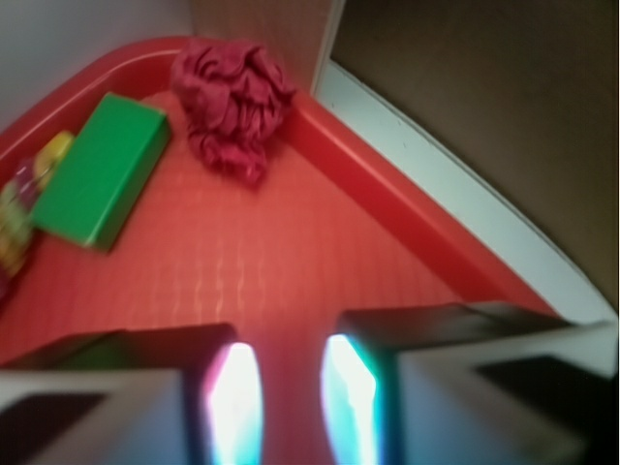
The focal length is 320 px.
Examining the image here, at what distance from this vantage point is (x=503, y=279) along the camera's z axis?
0.123m

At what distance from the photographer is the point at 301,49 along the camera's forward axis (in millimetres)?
122

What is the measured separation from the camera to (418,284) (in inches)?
5.42

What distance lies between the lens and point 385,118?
0.542 feet

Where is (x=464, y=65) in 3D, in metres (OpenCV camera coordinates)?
(0.071, -0.071, 0.127)

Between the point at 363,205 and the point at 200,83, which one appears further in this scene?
the point at 363,205

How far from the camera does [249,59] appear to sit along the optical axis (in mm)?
113

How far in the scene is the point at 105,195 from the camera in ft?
0.392

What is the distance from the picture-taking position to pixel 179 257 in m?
0.129

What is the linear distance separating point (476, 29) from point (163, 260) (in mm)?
152

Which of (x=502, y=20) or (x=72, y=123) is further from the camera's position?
(x=72, y=123)

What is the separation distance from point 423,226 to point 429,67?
73 mm

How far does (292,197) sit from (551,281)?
5.40 inches

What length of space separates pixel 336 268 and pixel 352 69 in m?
0.109

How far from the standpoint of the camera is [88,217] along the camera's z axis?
116 millimetres

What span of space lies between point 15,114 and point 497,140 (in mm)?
207

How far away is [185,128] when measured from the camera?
0.145 metres

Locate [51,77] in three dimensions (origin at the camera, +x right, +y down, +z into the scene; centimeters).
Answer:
(-9.9, -6.5, 12.1)

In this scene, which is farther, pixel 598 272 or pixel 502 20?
pixel 598 272

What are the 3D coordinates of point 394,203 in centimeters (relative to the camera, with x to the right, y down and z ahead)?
(4.1, -1.4, 13.1)

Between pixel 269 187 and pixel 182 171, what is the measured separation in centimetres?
3.9
